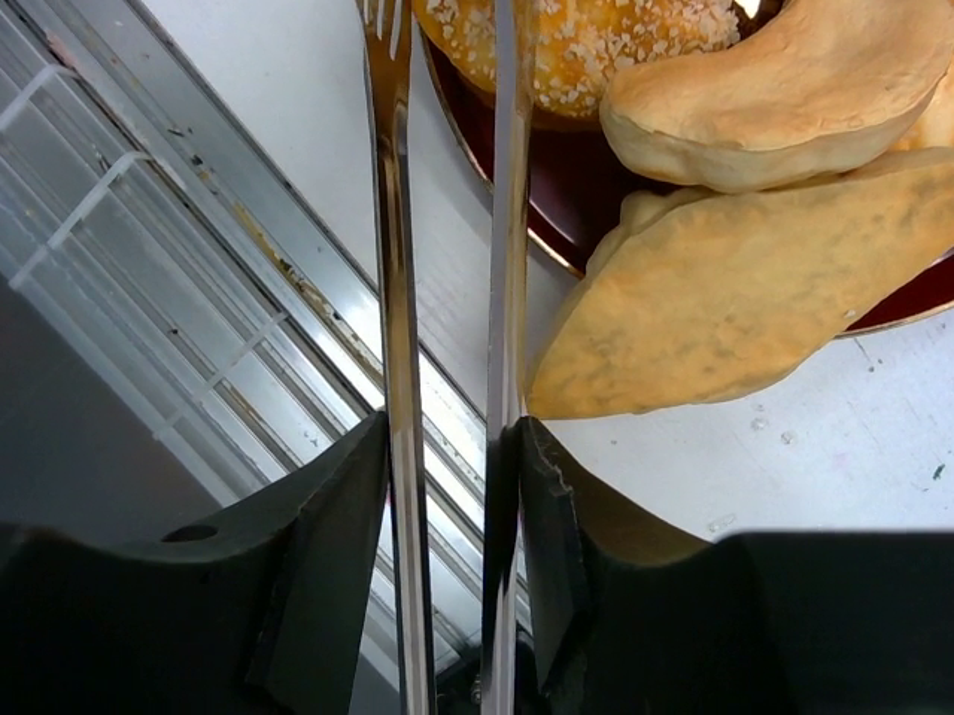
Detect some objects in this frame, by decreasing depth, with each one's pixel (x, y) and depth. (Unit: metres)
1. white wire rack: [139, 218], 0.278 m
2. dark red plate: [579, 186], 0.250 m
3. sesame seed bun: [582, 43], 0.171 m

